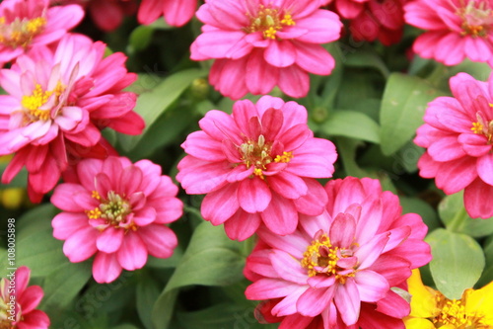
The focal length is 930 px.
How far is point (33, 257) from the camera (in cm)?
32.6
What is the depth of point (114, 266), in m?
0.310
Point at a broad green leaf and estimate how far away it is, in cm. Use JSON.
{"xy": [158, 99], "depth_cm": 35.8}
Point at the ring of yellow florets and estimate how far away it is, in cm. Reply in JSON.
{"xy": [260, 155], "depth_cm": 29.4}
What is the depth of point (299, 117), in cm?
29.8
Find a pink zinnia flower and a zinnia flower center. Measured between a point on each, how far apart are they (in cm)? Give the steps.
Pink zinnia flower: pixel (257, 167), depth ≈ 29.2 cm
Zinnia flower center: pixel (325, 259), depth ≈ 29.0 cm
Gap in the image plane ≈ 3.5 cm
Depth gap = 29.2 - 29.0 = 0.2 cm
Total distance = √(gap in the image plane² + depth gap²) = √(3.5² + 0.2²) = 3.5 cm
